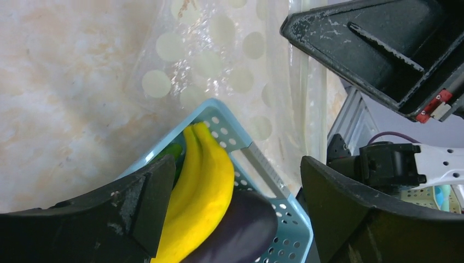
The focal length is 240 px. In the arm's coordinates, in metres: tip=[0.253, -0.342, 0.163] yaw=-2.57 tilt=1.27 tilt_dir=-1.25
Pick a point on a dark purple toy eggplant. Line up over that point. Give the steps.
Dark purple toy eggplant: at (239, 241)
Where the gripper would land: (152, 181)
Error right in the picture ≈ 0.069 m
Error up in the picture ≈ -0.060 m
Picture right, in the arm's axes = (cos(yaw), sin(yaw)) = (cos(-2.57), sin(-2.57)) = (-0.841, -0.541)
Picture up, in the arm's axes = (-sin(yaw), cos(yaw)) = (0.541, -0.841)
Move = error right × picture right + error up × picture up = 0.069 × (-0.841, -0.541) + (-0.060) × (0.541, -0.841) = (-0.090, 0.013) m
Goal = tip + move = (0.253, -0.342) + (-0.090, 0.013) = (0.163, -0.329) m
Length of the move = √((-0.090)² + 0.013²) = 0.091 m
Already lined up (within 0.02 m)? 0.091 ≥ 0.02, so no
